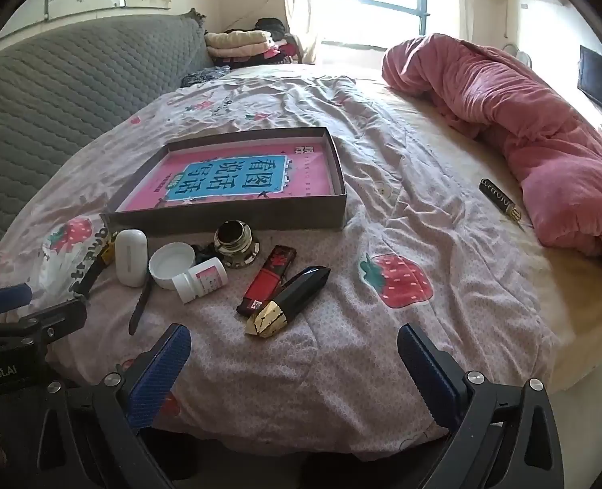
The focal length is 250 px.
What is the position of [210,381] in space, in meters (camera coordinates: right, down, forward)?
(-0.069, 0.104, 0.160)

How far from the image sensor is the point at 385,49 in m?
2.128

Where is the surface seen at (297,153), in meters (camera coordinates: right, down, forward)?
(-0.005, -0.148, 0.386)

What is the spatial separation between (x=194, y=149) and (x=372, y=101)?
565 millimetres

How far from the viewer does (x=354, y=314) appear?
7.47 inches

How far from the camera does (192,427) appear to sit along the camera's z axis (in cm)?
14.6

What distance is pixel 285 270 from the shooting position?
22.7 cm

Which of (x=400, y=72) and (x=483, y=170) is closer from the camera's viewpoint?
(x=483, y=170)

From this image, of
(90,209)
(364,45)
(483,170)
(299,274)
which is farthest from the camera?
(364,45)

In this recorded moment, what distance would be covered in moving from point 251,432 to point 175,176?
0.373m

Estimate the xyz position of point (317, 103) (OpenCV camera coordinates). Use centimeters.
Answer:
(4.9, -40.0, 62.3)

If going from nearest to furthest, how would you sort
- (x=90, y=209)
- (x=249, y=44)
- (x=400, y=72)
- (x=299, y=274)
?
1. (x=299, y=274)
2. (x=90, y=209)
3. (x=400, y=72)
4. (x=249, y=44)

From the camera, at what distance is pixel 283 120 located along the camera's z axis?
519 millimetres

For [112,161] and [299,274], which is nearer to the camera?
[299,274]

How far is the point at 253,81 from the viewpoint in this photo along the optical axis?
817mm

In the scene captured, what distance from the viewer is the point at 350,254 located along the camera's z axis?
9.05 inches

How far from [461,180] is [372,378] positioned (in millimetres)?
371

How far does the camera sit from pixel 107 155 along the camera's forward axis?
0.461 m

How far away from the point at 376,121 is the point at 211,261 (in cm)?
45.5

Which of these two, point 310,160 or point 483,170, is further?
point 483,170

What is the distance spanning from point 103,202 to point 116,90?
31.65 inches

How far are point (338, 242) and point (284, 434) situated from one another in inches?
7.16

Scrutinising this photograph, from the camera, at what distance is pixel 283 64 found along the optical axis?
1.461m
